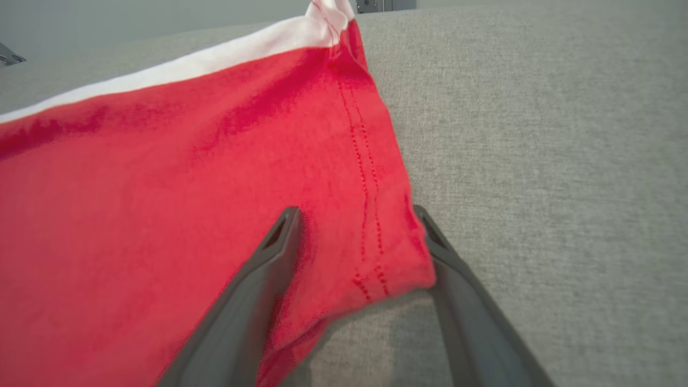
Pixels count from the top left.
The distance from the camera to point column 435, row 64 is 14.3 cm.
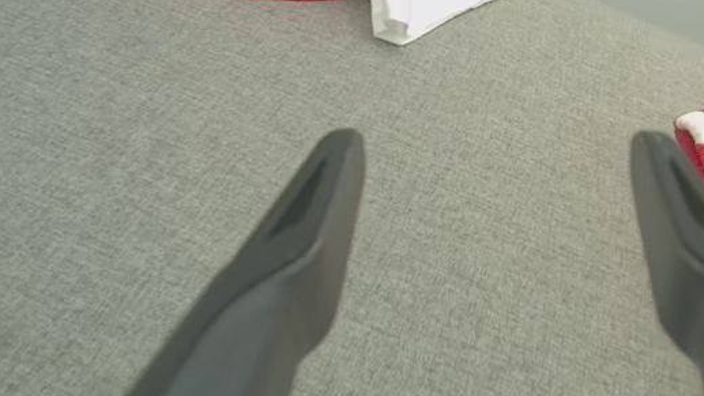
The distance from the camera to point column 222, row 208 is 22.5 cm.
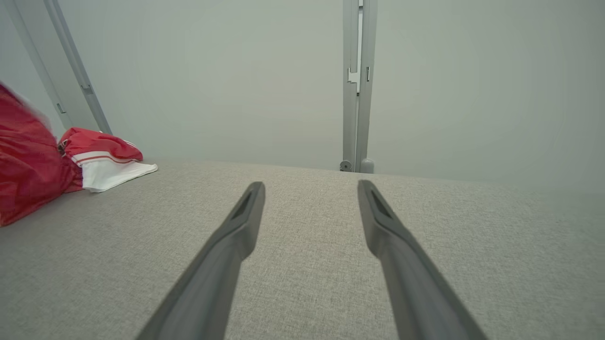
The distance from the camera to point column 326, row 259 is 22.7 cm.
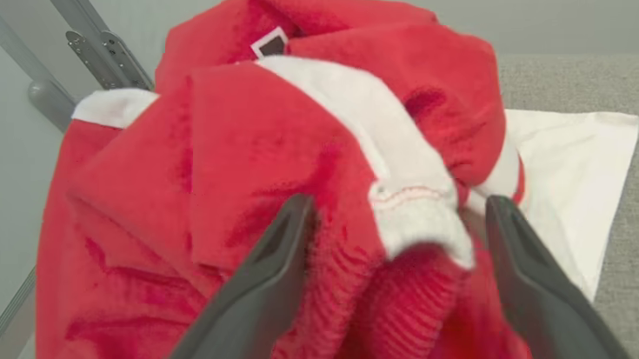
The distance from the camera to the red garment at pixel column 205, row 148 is 10.9 cm.
